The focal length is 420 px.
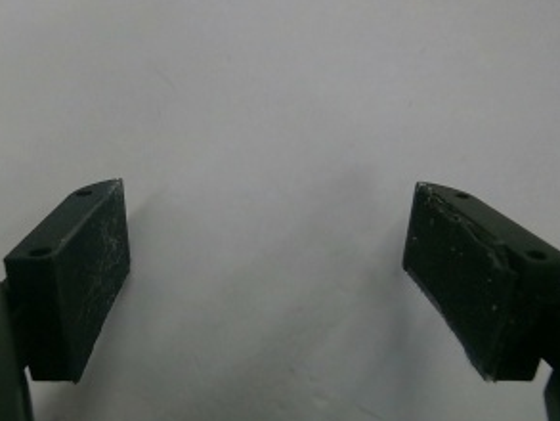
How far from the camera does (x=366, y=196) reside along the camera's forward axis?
0.396 feet

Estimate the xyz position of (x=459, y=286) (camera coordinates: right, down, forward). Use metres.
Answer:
(0.034, 0.015, 0.083)

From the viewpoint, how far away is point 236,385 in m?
0.10

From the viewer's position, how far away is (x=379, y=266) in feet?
0.38

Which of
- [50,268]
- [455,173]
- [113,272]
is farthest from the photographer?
[455,173]

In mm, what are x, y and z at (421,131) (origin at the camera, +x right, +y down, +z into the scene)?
(42, -24, 130)

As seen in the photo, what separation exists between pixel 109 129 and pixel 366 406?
3.92 inches

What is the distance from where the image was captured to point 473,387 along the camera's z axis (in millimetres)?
111

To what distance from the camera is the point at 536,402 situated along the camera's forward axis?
0.11 metres

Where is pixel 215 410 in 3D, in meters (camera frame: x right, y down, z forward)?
(-0.016, 0.048, 0.098)

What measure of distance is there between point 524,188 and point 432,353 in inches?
2.28

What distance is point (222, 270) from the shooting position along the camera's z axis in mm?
107

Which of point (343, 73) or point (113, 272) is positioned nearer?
point (113, 272)

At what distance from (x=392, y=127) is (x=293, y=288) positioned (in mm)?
57

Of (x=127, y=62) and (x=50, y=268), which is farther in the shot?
(x=127, y=62)

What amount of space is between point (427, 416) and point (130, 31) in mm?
134

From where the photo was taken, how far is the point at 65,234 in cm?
6.7

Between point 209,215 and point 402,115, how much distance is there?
66 mm

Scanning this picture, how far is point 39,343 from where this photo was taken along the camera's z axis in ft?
0.21

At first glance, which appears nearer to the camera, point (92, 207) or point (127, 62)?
point (92, 207)

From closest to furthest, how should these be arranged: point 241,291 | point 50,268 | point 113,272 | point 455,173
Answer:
1. point 50,268
2. point 113,272
3. point 241,291
4. point 455,173

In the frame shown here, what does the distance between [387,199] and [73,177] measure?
8.7cm

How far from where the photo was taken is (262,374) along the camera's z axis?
0.336 ft
